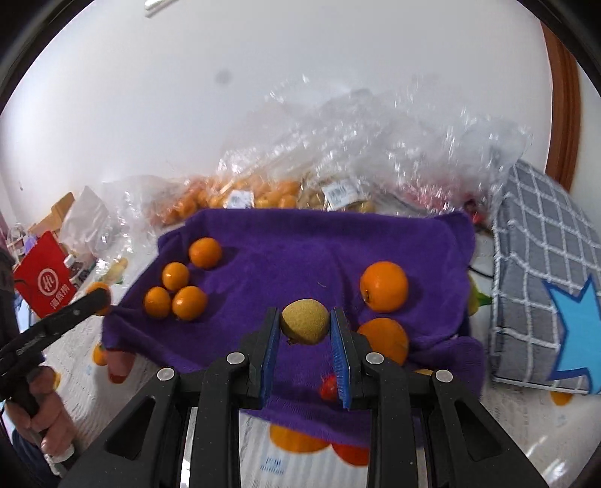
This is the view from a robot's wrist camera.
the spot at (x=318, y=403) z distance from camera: 0.14 m
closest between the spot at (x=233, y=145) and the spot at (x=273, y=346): the spot at (x=273, y=346)
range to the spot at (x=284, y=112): 0.32 m
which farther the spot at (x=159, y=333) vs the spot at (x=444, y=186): the spot at (x=444, y=186)
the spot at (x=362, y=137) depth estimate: 0.29 m
